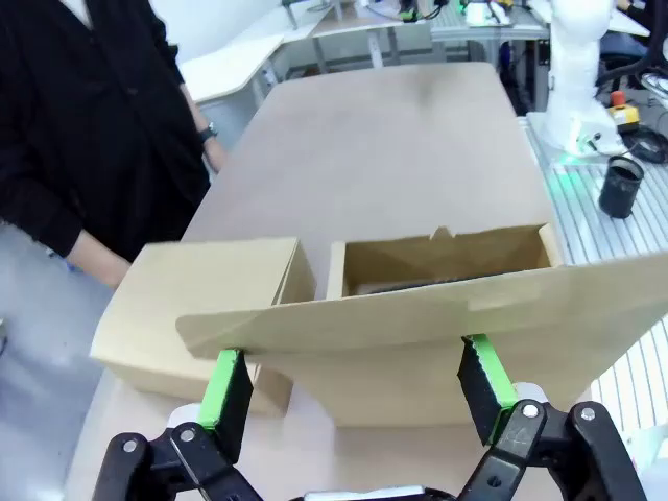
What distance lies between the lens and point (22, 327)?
5.898 ft

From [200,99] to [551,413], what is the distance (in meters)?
1.53

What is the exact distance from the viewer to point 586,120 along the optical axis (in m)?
0.69

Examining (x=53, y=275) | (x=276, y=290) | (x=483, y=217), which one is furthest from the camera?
(x=53, y=275)

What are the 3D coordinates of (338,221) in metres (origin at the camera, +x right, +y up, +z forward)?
(0.007, 0.052, 0.575)

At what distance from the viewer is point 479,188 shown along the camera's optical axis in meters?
0.55

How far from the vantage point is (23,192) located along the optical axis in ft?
1.52

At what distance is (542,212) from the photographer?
494 millimetres

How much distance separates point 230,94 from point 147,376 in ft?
4.25

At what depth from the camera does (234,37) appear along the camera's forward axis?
2.57m

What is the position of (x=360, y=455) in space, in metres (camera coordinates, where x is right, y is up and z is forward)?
(0.027, -0.200, 0.344)

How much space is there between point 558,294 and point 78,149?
0.71 metres

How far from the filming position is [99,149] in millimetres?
573

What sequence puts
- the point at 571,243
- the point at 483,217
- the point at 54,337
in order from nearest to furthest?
1. the point at 483,217
2. the point at 571,243
3. the point at 54,337

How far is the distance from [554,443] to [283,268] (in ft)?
1.16

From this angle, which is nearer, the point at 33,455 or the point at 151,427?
the point at 151,427

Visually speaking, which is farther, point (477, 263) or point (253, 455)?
point (477, 263)

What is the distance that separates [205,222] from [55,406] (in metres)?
1.55

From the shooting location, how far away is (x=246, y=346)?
0.455 ft

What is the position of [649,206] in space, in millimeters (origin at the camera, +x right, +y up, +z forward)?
(681, 108, 607)

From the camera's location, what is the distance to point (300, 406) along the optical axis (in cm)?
39.5

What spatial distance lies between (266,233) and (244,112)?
43.78 inches

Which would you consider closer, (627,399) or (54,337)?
(627,399)
